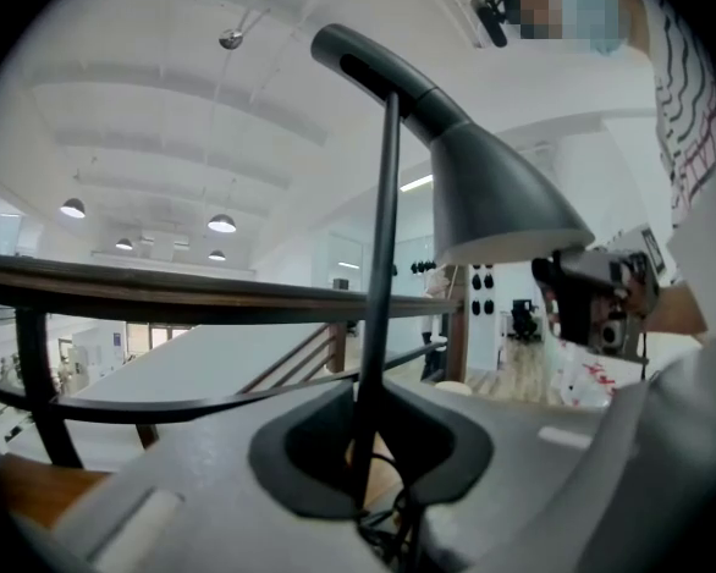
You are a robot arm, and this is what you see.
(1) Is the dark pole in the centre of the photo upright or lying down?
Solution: It is upright.
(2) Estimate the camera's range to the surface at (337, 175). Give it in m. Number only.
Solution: 2.36
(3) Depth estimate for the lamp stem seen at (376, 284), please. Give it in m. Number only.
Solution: 0.09
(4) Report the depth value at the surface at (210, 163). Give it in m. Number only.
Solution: 2.59
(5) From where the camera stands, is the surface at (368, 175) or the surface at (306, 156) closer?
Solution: surface at (368, 175)
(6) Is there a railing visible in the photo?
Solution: Yes, a railing runs behind the table.
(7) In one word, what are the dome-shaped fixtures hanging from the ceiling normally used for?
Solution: Lighting
